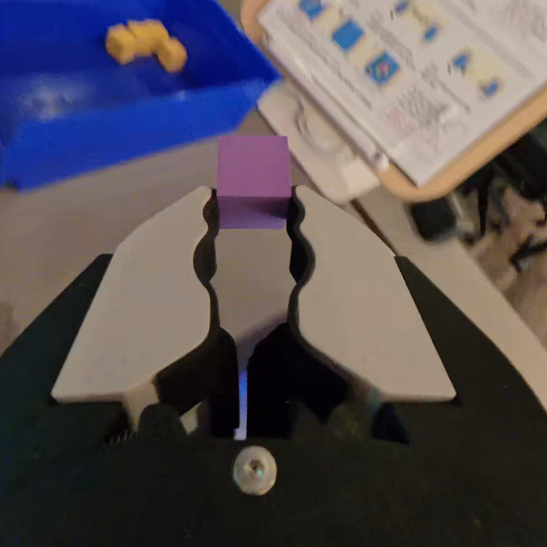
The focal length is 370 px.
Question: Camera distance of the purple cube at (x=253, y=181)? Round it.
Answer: 5 inches

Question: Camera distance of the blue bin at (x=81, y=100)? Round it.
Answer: 14 inches

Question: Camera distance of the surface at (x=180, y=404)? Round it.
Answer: 3 inches

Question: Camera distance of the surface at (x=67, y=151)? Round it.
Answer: 11 inches

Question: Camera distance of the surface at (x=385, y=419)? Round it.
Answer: 3 inches

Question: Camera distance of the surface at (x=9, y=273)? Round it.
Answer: 11 inches

